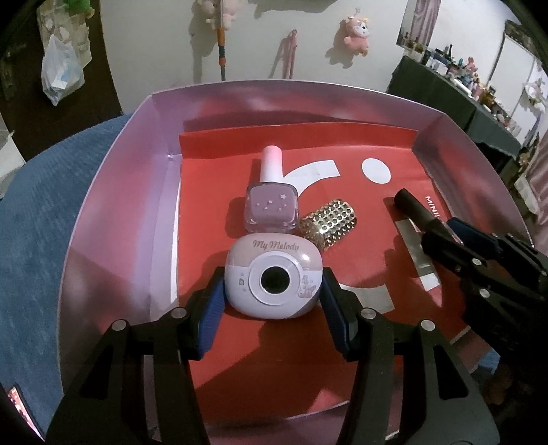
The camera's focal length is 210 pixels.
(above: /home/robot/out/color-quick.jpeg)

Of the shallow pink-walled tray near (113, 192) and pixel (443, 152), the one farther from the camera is pixel (443, 152).
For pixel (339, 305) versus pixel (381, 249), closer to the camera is pixel (339, 305).
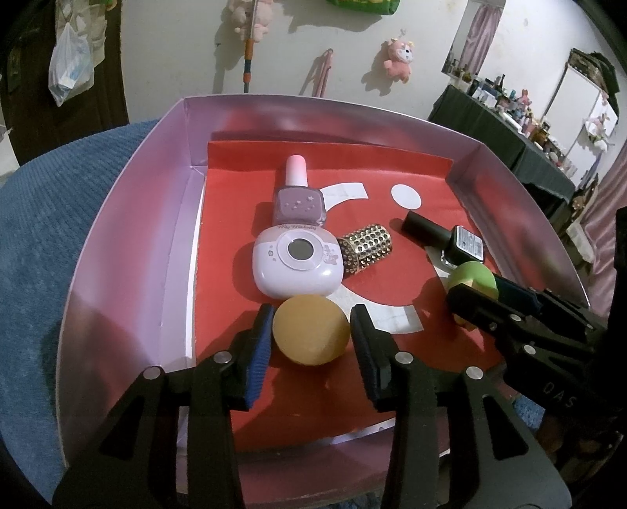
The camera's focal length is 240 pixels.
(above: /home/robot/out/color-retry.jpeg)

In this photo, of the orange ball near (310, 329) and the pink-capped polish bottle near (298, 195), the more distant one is the pink-capped polish bottle.
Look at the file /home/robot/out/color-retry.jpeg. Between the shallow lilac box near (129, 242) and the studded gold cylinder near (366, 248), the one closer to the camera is the shallow lilac box.
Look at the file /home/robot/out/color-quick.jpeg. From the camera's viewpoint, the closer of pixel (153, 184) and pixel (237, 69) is pixel (153, 184).
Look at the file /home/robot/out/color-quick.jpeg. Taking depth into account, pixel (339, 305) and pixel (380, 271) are 0.07 m apart.
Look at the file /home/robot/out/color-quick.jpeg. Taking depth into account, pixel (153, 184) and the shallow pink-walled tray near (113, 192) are 0.05 m apart.
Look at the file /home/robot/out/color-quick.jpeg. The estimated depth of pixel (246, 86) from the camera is 0.14 m.
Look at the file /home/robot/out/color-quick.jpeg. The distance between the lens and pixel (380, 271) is 0.13 m.
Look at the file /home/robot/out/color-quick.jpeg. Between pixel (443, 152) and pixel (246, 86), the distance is 0.23 m.
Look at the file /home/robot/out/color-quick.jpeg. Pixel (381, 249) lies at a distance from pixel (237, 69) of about 1.23 m.
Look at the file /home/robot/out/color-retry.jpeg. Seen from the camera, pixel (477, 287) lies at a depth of 0.13 m.
